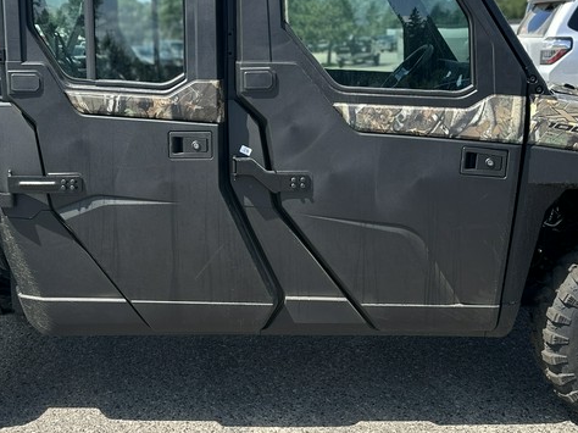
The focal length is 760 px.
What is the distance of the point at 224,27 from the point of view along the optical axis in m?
3.01

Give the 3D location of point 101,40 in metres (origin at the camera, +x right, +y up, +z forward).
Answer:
(-0.77, 0.72, 3.03)

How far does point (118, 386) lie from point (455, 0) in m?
2.43

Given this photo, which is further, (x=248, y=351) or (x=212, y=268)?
(x=248, y=351)

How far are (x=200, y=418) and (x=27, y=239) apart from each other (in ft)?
3.75

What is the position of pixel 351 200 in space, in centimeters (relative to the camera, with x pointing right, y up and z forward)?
(26, 7, 314)

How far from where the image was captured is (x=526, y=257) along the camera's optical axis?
329cm

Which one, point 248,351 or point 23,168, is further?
point 248,351

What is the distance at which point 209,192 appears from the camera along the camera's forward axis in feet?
10.2

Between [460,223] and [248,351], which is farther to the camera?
[248,351]

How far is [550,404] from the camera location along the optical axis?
3686mm

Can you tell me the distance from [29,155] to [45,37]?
0.50 metres

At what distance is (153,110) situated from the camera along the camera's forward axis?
303 cm

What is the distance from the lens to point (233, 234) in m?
3.16

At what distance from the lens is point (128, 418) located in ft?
11.6

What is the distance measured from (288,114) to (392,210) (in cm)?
58

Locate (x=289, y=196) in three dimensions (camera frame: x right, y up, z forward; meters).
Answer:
(0.00, 0.08, 3.13)

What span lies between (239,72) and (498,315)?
4.94 feet

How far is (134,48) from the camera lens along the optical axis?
304 cm

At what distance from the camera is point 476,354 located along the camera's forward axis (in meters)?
4.20

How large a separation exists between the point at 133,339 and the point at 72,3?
2092 mm
